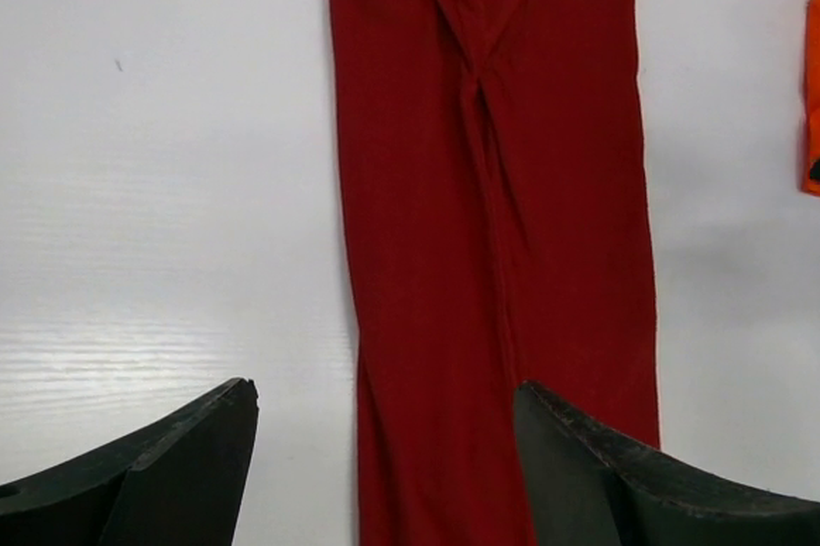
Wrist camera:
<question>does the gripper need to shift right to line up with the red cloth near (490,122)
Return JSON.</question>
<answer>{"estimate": true}</answer>
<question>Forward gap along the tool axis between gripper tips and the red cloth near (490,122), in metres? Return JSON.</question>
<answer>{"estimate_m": 0.248}</answer>
